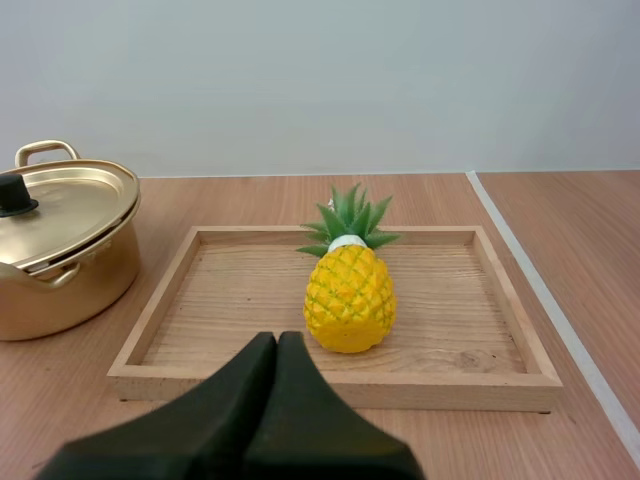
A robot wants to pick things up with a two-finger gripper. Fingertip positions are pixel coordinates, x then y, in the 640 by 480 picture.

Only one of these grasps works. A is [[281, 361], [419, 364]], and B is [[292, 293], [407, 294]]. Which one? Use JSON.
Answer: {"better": "B", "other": "misses"}

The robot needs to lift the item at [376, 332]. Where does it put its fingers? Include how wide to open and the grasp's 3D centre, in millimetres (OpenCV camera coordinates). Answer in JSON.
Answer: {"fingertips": [[289, 304], [410, 306]], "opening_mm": 77, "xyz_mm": [17, 39, 248]}

